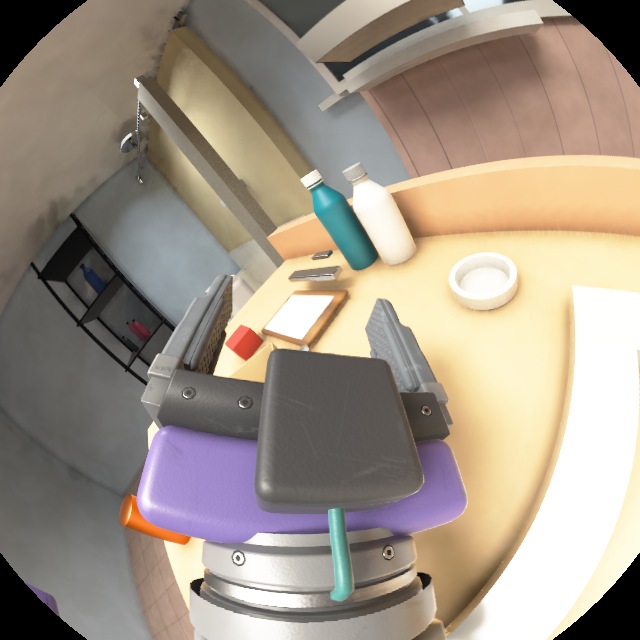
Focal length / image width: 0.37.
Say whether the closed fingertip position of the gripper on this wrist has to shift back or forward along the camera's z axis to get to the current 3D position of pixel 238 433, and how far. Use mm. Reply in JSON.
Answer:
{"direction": "back", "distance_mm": 101}

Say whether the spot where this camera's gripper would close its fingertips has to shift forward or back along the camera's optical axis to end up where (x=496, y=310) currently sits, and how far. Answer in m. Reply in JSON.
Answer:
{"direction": "forward", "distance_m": 0.035}

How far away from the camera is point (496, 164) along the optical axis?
8.22 inches

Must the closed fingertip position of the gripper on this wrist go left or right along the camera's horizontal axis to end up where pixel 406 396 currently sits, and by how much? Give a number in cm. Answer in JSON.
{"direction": "right", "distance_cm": 4.2}

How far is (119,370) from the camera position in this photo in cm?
199.4

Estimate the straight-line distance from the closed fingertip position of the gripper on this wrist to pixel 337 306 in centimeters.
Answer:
19.4

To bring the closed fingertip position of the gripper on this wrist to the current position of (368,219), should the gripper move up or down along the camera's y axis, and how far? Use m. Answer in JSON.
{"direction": "up", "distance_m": 0.129}

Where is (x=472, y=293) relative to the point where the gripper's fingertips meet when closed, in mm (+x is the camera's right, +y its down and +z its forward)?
(177, -18, 65)

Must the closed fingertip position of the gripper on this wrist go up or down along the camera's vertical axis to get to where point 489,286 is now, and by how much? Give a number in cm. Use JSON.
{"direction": "up", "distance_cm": 2.6}

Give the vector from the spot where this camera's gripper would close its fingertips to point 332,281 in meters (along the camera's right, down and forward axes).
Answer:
(0.034, -0.060, 0.274)

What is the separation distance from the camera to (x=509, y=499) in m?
0.088

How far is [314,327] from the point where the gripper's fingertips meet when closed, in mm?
181

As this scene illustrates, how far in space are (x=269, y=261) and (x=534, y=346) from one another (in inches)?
88.05

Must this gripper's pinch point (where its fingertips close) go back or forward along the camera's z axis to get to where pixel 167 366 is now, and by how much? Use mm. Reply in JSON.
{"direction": "back", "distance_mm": 82}

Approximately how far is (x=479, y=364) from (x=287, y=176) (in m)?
1.399

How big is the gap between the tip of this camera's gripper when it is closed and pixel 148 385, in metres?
0.108

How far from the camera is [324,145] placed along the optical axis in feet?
3.410

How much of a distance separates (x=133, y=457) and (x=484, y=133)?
4.115m

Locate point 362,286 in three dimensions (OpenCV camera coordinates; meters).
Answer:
(0.066, -0.052, 0.363)

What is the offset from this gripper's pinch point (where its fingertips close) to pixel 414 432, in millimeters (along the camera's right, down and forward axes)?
(41, 47, -91)
